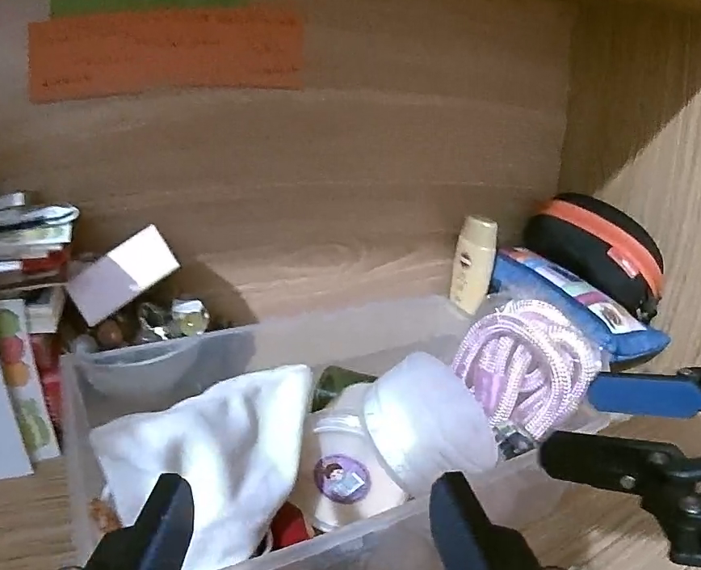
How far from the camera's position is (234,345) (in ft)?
0.944

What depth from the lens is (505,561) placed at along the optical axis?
7.2 cm

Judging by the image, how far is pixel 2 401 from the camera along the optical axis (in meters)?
0.225

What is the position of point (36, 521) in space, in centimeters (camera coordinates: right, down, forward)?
(-17.6, 12.7, 21.4)

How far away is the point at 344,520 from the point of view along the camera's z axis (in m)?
0.228

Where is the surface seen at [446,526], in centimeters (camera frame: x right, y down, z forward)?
(2.1, 4.9, 9.3)

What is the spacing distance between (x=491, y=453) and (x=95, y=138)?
324 mm

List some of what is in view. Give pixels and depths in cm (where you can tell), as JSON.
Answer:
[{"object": "bag", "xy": [524, 369], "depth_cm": 26.0}, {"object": "white cloth", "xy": [217, 449], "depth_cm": 17.0}, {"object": "clear plastic bin", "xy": [379, 546]}]

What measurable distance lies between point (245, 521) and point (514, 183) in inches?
17.72

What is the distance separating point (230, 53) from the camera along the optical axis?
33.8 centimetres

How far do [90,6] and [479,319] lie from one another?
0.334 meters

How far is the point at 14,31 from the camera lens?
25.3cm

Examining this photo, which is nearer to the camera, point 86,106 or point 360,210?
point 86,106

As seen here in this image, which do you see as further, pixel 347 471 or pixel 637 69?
pixel 637 69

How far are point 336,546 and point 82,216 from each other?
298mm

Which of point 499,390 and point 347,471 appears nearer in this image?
point 347,471

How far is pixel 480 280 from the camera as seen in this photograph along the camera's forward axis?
0.467 meters

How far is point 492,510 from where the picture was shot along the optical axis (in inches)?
8.30
